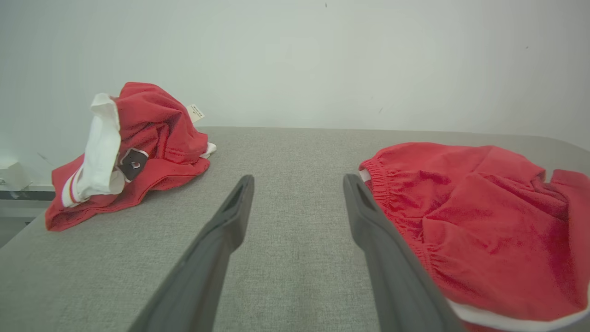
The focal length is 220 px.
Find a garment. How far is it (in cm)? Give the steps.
Position in the image: (146, 150)
Edges: (96, 95), (137, 204)
Span in pixels = √((137 - 96)² + (204 - 95)²) = 116 px
Physical span ≈ 12.3 cm
Depth = focal length × physical span / span in pixels = 220 × 12.3 / 116 = 23.3 cm
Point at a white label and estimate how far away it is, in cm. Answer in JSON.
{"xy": [193, 109], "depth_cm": 35.1}
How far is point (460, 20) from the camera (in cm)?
53.1
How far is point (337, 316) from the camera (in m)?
0.176
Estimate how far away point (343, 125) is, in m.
0.655
